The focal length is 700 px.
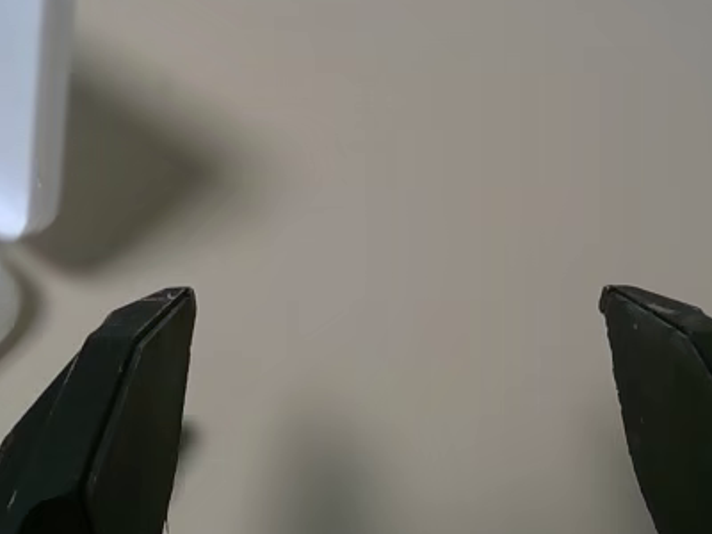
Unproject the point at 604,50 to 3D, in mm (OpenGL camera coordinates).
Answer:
(94, 82, -266)

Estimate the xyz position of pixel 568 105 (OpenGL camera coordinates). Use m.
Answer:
(0.075, 0.057, -0.249)

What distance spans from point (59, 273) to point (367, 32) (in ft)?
0.468

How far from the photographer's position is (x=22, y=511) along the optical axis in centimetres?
6.9

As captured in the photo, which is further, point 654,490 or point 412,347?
point 412,347

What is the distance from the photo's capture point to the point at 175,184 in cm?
22.3

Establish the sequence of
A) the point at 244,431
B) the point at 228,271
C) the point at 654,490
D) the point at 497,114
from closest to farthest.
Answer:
1. the point at 654,490
2. the point at 244,431
3. the point at 228,271
4. the point at 497,114

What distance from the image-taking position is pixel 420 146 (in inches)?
9.25

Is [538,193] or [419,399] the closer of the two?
[419,399]

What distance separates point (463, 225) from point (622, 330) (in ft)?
0.352

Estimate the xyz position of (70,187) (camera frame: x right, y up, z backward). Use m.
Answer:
(-0.090, 0.025, -0.220)

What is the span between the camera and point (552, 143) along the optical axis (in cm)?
23.9

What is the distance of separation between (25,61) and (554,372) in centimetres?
15.9

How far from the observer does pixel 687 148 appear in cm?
24.0

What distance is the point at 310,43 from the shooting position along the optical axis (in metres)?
0.260

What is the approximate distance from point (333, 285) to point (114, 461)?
127mm

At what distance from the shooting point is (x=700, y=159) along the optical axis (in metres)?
0.238

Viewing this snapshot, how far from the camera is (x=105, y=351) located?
92mm

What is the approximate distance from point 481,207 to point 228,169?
82 mm

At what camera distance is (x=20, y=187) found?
18.7 centimetres

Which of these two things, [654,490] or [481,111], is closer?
[654,490]

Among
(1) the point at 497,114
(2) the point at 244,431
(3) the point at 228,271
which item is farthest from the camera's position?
(1) the point at 497,114
